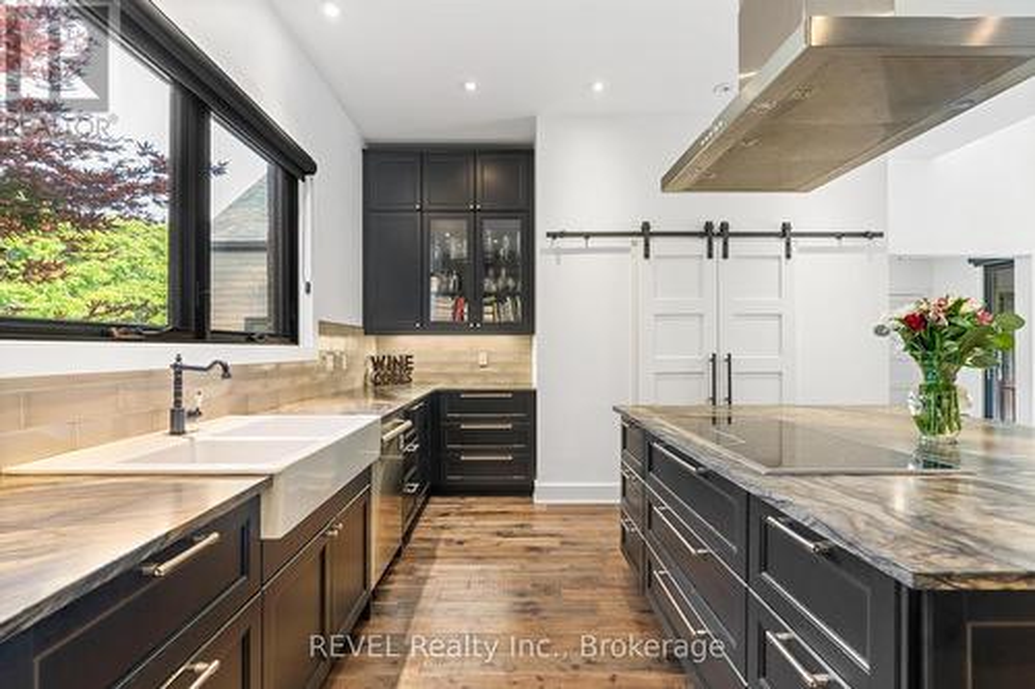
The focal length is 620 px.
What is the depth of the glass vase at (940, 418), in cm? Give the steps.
Edges: (939, 382), (939, 448)
Real size ≈ 20.1 cm
Size in the image = 448 − 382 = 66 px
Distance from the camera = focal length × real size / size in the image = 620 × 20.1 / 66 = 188.8 cm
